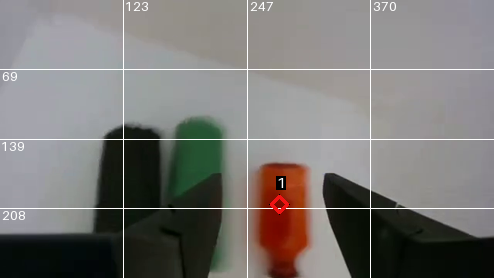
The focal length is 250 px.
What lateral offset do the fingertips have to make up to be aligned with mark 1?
Right: 0.5 inches
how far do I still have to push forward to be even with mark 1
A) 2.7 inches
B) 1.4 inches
A
